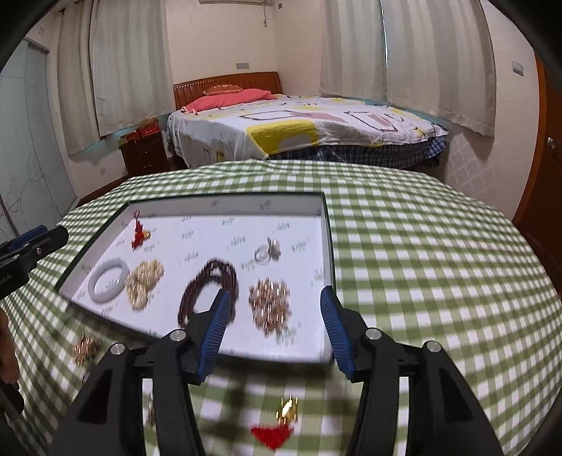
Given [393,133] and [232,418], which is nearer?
[232,418]

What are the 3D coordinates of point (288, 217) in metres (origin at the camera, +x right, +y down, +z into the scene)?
(0.020, -0.030, 0.285)

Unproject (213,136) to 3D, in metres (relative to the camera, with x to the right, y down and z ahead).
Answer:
(-0.224, -0.385, 0.710)

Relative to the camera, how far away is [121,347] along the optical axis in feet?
0.20

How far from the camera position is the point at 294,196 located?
274 mm

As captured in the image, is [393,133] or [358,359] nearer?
[358,359]

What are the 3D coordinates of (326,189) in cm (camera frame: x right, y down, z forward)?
(8.6, -8.3, 33.8)

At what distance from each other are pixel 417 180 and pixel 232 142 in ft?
1.68

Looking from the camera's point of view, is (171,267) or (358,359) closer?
(358,359)

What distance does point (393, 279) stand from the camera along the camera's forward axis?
19.3cm

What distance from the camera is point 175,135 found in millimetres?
1627

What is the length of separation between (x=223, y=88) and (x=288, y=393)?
2424mm

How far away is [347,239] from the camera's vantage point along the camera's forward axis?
9.71 inches

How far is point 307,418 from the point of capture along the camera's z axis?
4.24 inches

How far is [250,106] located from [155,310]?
60.35 inches

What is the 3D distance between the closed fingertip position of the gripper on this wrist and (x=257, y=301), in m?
0.05

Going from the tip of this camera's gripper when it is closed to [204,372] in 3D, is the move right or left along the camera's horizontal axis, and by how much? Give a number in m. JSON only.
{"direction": "left", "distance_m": 0.027}

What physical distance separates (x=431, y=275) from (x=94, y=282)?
0.41m

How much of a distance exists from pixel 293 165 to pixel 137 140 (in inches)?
75.81

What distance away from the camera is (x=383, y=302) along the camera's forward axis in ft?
0.57

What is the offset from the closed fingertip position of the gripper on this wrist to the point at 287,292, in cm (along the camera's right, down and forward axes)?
(1.0, 0.5, 4.0)

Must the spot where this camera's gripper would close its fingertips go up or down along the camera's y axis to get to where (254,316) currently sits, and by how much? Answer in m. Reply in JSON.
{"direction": "down", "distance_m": 0.029}

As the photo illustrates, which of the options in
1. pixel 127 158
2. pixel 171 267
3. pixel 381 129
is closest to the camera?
pixel 171 267

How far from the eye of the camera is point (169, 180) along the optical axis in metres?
0.44

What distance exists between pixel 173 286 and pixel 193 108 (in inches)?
82.47

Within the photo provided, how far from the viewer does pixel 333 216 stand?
28.5cm

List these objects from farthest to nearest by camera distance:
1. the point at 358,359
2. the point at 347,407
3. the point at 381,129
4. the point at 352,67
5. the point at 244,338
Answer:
the point at 352,67 → the point at 381,129 → the point at 244,338 → the point at 347,407 → the point at 358,359
